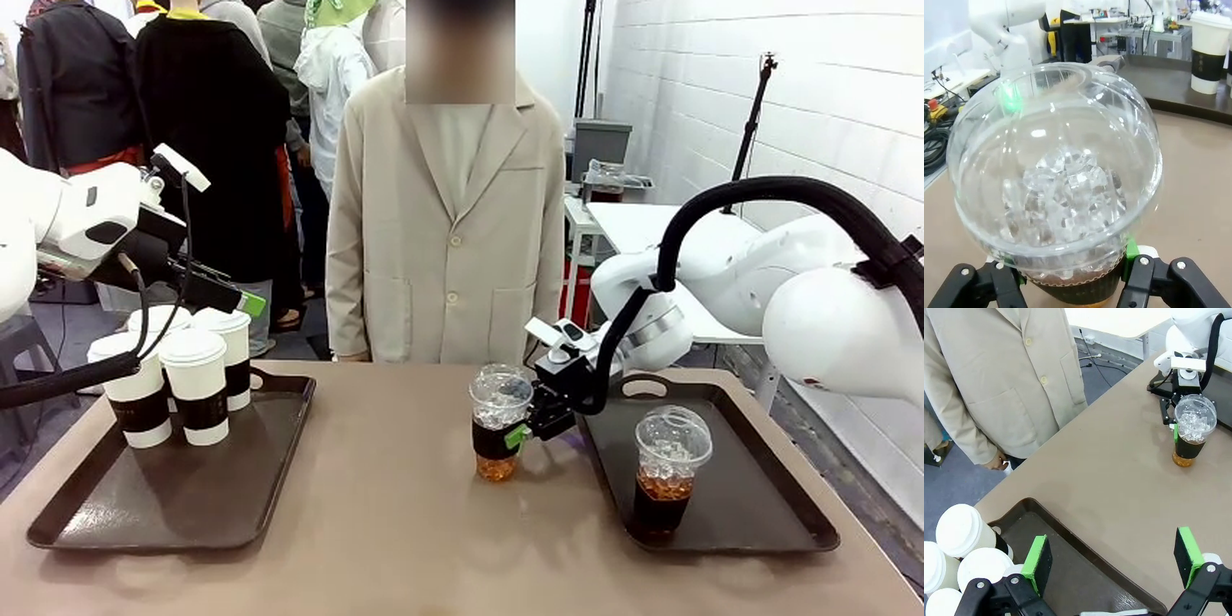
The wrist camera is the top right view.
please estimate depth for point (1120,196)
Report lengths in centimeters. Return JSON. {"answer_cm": 8.0}
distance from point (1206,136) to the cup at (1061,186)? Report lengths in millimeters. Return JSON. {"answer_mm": 333}
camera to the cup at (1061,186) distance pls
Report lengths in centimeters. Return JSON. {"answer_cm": 8.2}
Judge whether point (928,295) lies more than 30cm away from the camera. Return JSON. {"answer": false}
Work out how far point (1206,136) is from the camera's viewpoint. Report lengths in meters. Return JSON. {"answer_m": 0.335}
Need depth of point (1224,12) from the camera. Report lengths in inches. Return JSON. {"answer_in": 62.3}
